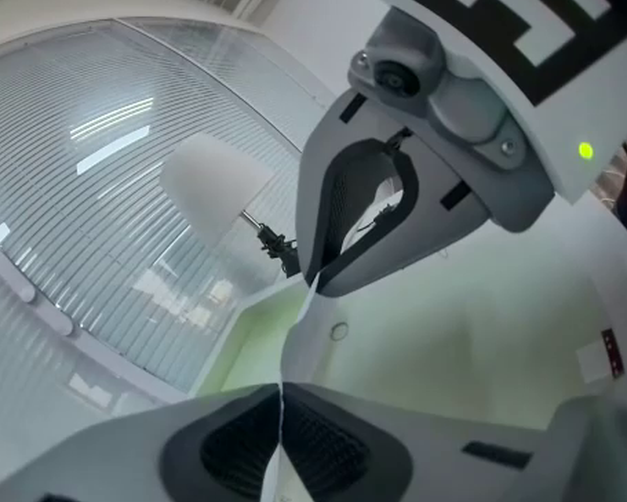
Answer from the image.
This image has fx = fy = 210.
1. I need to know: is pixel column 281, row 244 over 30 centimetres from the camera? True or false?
True.
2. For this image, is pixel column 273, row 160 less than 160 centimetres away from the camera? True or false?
True.
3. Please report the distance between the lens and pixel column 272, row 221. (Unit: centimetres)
63.1 centimetres.
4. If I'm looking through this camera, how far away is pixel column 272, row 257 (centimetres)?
43.0 centimetres.
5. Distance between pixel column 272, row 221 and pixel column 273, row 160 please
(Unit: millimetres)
285 millimetres.
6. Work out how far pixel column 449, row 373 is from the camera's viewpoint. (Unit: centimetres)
13.6 centimetres.
